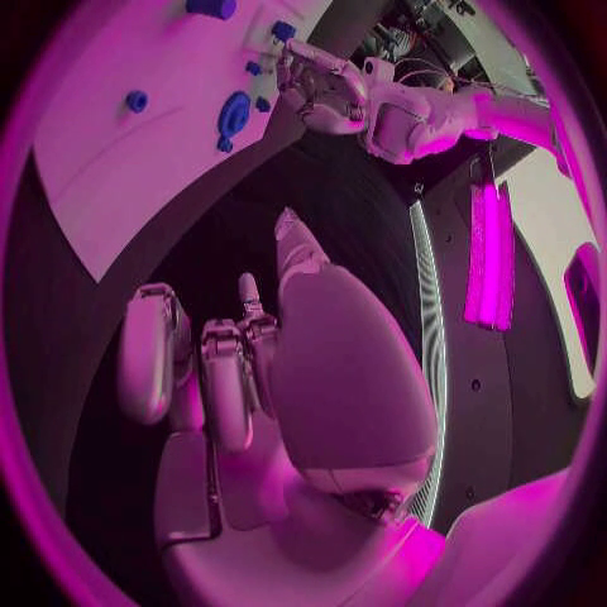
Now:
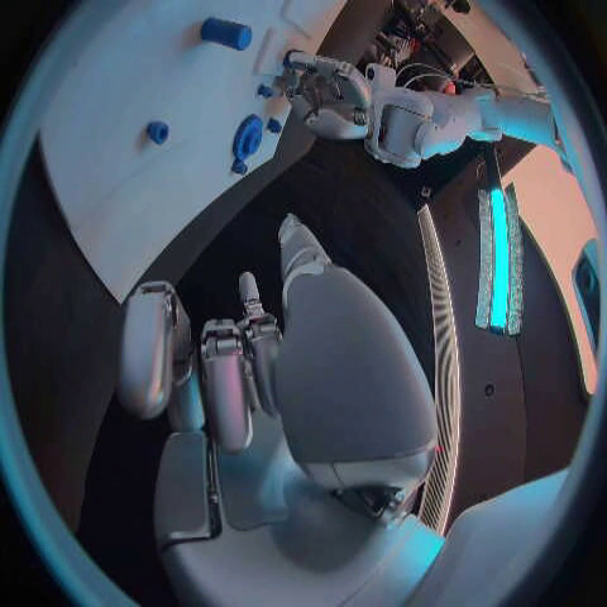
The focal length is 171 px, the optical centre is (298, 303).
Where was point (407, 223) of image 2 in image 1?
[398, 217]
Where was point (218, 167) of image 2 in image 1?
[202, 143]
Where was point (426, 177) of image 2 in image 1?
[419, 174]
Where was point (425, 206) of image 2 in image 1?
[417, 202]
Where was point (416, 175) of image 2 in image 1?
[409, 171]
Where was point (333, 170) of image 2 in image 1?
[325, 159]
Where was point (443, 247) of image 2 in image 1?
[433, 242]
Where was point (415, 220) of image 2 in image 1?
[406, 215]
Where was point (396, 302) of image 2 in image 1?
[384, 294]
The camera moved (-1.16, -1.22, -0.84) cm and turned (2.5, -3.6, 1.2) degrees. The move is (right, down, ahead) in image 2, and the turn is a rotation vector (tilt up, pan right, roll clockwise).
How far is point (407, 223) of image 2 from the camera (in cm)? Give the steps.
Match in image 1: (398, 217)
Lens distortion: too large to triangulate
Depth ≈ 187.5 cm
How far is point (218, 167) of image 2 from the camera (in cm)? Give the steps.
Match in image 1: (202, 143)
Lens distortion: too large to triangulate
Depth ≈ 20.2 cm
